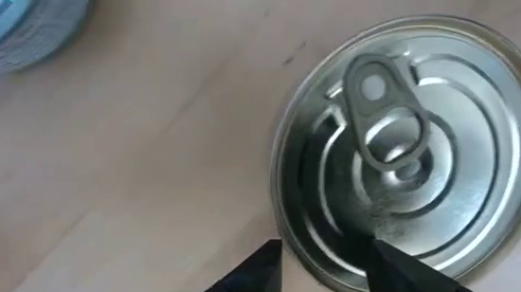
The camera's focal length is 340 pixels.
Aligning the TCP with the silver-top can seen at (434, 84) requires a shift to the right.
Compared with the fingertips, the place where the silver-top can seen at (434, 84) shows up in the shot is higher.
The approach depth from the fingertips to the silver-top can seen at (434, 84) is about 2.7 cm.
